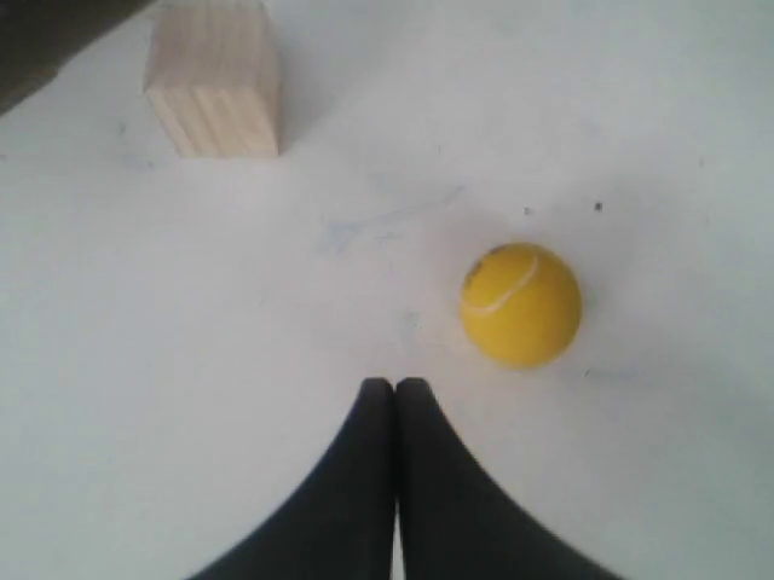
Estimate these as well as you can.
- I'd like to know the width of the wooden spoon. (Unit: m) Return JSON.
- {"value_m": null}
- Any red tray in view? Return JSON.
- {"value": false}
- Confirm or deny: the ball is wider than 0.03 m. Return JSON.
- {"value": true}
